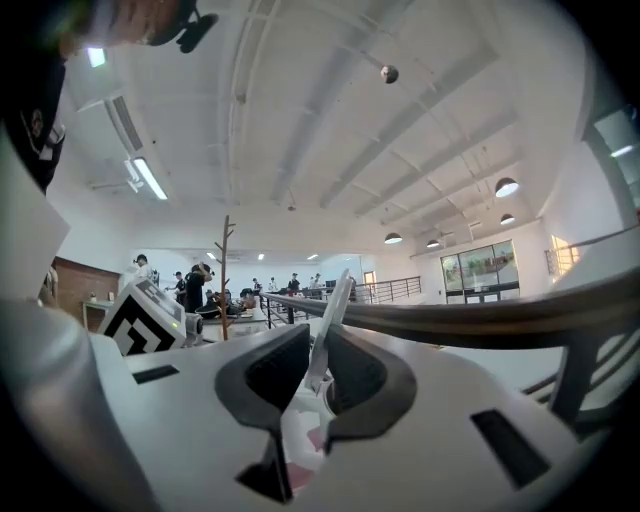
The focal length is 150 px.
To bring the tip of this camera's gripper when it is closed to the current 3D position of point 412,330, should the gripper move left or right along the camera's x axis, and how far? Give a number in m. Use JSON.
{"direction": "right", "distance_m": 0.211}

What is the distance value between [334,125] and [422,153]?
216.9 centimetres

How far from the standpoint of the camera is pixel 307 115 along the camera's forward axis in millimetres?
1989

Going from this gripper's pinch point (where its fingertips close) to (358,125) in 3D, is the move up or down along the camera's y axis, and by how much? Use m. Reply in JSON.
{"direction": "up", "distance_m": 2.431}

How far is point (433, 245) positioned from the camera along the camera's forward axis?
4.838 metres

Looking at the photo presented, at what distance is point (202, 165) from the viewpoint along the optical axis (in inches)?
95.53

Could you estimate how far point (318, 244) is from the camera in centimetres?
472.5

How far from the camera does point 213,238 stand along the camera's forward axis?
3635mm

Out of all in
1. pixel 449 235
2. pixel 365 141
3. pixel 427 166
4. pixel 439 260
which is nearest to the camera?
pixel 365 141

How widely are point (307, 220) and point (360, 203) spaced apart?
6.197 feet

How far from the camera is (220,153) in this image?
7.078 ft

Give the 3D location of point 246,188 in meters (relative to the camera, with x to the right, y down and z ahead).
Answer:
(-1.934, -1.662, 3.489)

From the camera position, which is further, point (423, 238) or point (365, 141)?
point (423, 238)

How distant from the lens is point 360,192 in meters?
4.321

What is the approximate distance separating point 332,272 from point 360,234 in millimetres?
1689

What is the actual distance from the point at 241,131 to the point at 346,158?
2258mm

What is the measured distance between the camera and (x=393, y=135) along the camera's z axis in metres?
2.350

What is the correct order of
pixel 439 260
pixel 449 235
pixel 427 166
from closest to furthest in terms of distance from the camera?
pixel 427 166 → pixel 449 235 → pixel 439 260

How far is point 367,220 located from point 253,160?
4.217m

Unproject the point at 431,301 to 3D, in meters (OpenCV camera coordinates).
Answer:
(4.340, 1.923, 5.033)

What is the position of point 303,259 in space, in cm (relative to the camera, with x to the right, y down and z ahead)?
(-63.9, 23.7, 532.0)

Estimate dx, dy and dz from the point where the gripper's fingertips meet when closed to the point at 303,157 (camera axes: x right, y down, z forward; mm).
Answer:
(-359, -1999, 2660)

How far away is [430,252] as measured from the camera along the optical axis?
16.811 ft

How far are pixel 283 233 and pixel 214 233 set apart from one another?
196.8 cm

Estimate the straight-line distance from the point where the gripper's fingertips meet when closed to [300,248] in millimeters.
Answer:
4462

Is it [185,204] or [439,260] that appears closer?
[185,204]

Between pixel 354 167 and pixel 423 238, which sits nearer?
pixel 354 167
